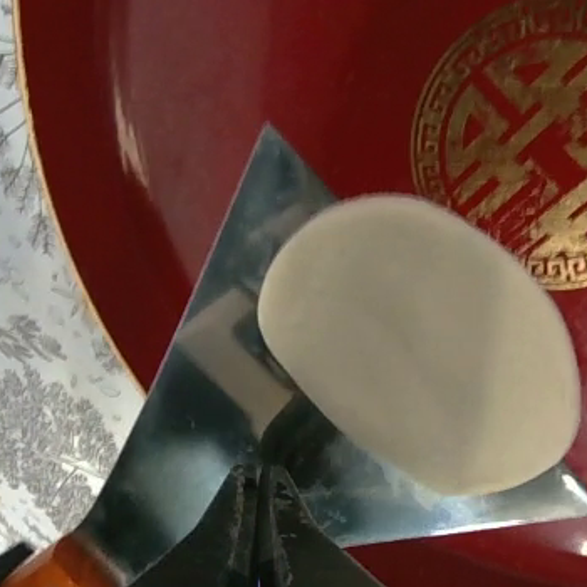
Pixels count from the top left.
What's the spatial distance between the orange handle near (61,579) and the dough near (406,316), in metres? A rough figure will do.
Estimated: 0.12m.
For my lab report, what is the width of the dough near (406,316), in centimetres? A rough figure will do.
Just about 4cm.
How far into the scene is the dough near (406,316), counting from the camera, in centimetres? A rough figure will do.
Depth: 13cm.
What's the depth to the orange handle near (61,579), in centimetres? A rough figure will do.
It's 19cm away.
